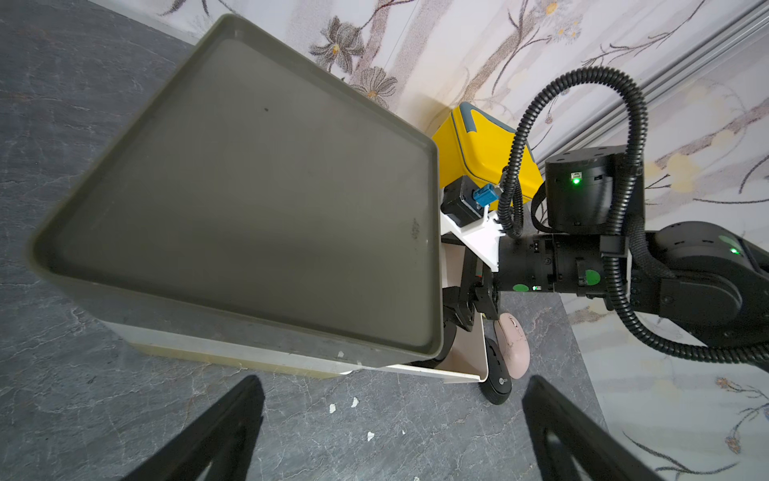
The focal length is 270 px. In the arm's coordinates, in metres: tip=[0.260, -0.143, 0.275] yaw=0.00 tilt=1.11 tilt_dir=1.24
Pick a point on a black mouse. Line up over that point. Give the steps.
Black mouse: at (498, 385)
Spot straight below the gripper: (328, 396)
Error right in the picture ≈ 0.360 m
Error up in the picture ≈ 0.028 m
Picture right, in the arm's axes = (cos(yaw), sin(yaw)) = (cos(0.00), sin(0.00)) = (1.000, 0.000)
Picture up, in the arm's axes = (-sin(yaw), cos(yaw)) = (0.000, 1.000)
Move = error right · picture right + error up · picture up = 0.360 · (1.000, 0.000) + 0.028 · (0.000, 1.000) = (0.360, 0.028) m
Goal = tip + move = (0.260, -0.143) + (0.360, 0.028) = (0.620, -0.115) m
Distance to move = √(0.360² + 0.028²) = 0.361 m
Lined up before moving (within 0.02 m)? 0.361 ≥ 0.02, so no
